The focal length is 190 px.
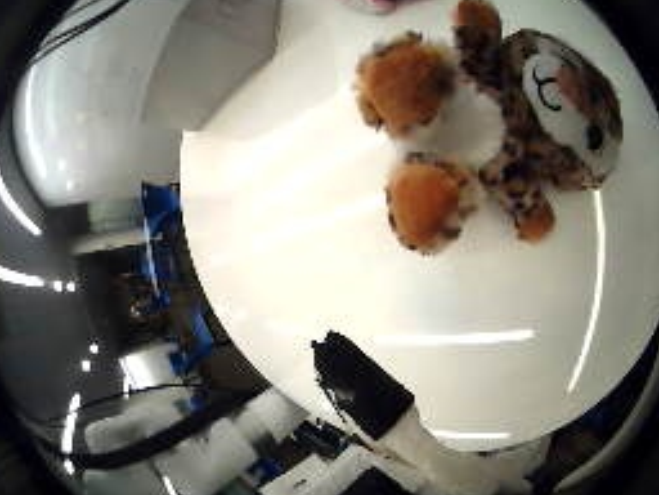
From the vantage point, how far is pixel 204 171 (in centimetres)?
37.2

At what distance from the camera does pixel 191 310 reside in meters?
3.34

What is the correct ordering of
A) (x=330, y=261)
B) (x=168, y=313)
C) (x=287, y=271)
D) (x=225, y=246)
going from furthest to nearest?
(x=168, y=313)
(x=225, y=246)
(x=287, y=271)
(x=330, y=261)

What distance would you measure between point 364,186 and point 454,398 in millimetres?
211

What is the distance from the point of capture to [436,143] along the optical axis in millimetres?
118

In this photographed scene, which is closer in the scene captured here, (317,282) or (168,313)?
(317,282)

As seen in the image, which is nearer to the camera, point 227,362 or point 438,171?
point 438,171

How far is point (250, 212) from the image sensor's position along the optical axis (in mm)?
267

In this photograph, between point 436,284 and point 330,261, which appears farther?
point 330,261

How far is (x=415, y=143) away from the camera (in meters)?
0.13

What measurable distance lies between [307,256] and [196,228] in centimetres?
38.3

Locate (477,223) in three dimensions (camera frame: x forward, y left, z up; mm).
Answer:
(112, -102, 17)

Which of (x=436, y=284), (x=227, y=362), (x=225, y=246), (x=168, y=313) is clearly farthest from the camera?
(x=168, y=313)

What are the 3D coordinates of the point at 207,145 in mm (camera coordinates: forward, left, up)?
(359, 275, 228)

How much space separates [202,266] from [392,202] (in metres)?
0.51

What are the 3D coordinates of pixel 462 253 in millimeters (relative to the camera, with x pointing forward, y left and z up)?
(121, -94, -5)

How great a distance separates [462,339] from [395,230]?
0.12m

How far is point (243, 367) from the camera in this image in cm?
227.6

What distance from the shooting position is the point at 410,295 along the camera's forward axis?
0.15m

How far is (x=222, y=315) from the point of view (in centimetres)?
39.8

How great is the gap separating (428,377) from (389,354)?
0.04 metres

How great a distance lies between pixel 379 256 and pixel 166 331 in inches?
305.61

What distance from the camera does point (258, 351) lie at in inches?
12.55
